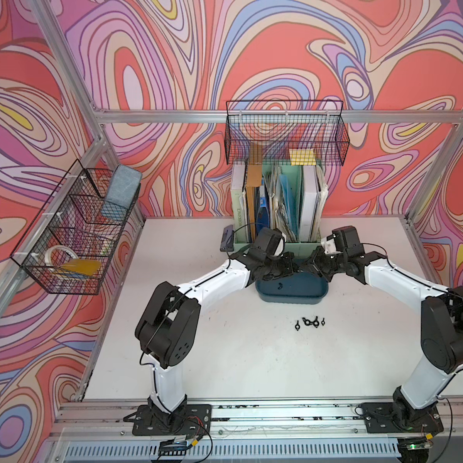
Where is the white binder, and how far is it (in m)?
(309, 191), 0.937 m
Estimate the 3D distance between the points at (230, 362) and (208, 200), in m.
0.654
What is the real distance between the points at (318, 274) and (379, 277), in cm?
23.7
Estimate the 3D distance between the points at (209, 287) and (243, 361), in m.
0.410
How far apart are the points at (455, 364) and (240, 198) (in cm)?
69.0
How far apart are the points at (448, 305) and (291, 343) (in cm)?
48.6
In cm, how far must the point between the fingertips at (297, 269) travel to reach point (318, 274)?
7.8
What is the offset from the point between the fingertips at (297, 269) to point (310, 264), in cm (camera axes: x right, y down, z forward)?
2.6, -2.0, -8.5
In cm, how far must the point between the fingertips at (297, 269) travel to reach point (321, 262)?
10.3
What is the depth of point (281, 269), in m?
0.798
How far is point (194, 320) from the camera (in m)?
0.491
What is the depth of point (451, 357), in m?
0.471
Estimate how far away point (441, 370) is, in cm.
49.9
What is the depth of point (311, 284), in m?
1.004
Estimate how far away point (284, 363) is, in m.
0.847
